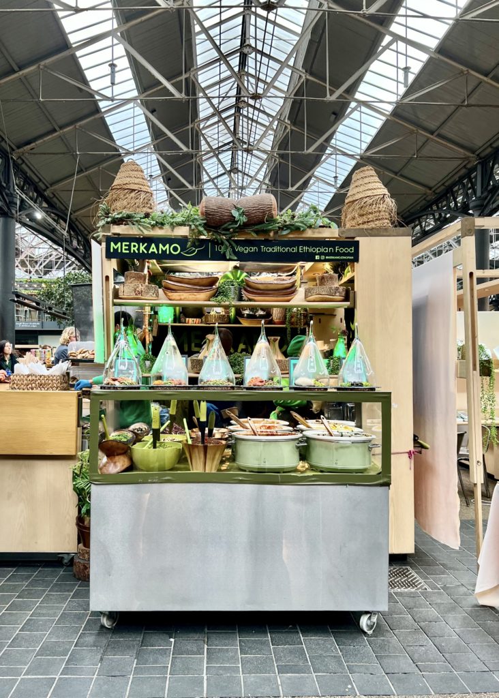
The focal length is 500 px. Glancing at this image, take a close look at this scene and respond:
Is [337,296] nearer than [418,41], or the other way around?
[337,296]

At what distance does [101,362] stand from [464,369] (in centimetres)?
256

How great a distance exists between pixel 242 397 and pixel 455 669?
64.1 inches

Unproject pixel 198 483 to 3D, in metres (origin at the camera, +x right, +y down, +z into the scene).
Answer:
(-0.27, 0.71, 2.64)

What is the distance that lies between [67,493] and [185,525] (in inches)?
49.1

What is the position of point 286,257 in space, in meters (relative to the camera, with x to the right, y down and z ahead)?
(0.26, -0.63, 3.46)

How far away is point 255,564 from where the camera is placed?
2.61 meters

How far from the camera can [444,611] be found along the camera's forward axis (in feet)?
9.60

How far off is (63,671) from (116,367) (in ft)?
4.78

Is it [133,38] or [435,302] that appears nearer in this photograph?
[435,302]

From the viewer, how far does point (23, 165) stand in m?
10.8

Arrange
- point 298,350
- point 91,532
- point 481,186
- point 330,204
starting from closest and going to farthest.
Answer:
point 91,532 → point 298,350 → point 481,186 → point 330,204

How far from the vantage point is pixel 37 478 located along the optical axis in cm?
345

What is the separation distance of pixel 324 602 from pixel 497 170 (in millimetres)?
11092

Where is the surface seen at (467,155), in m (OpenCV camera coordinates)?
(4.33, -3.84, 9.99)

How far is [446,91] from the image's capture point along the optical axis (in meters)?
8.52

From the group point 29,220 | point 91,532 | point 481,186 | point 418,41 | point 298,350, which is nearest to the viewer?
point 91,532

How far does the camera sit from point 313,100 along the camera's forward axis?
10.6 metres

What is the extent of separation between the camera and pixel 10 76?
25.1 feet

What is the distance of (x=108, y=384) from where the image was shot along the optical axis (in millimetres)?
2701

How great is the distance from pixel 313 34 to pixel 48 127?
17.1 ft

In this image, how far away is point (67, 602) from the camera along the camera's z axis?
296 cm

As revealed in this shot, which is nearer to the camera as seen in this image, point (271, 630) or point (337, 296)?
point (271, 630)
